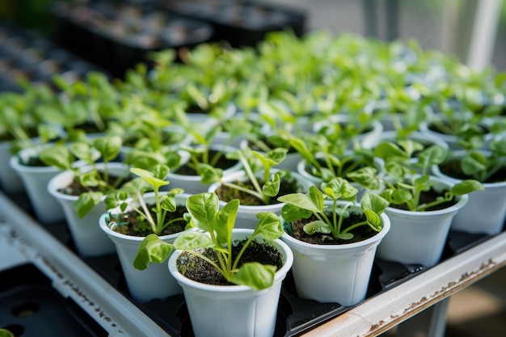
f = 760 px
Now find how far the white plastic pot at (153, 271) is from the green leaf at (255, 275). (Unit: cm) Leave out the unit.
12.0

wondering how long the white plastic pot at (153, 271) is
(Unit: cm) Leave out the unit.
7.9

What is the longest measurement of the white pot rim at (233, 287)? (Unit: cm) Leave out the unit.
7.7

